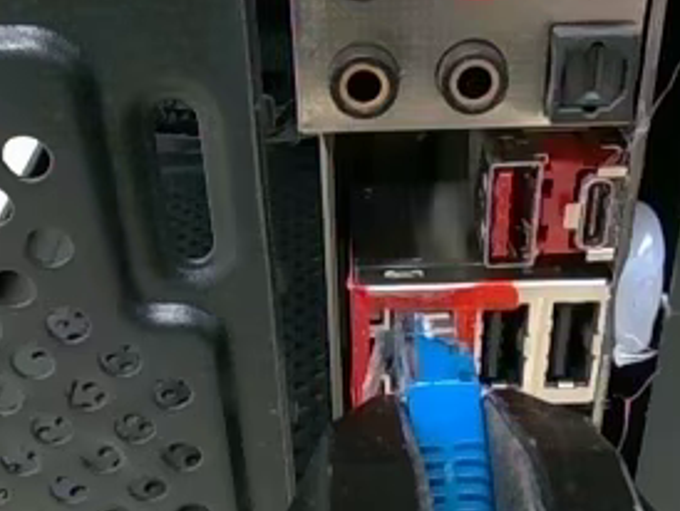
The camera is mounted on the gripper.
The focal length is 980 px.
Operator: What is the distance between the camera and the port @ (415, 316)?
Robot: The port @ (415, 316) sits about 12.9 cm away.
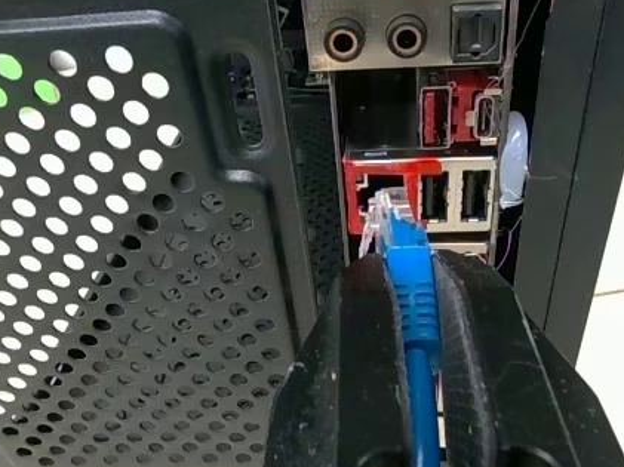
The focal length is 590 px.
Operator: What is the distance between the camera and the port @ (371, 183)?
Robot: The port @ (371, 183) sits about 13.4 cm away.
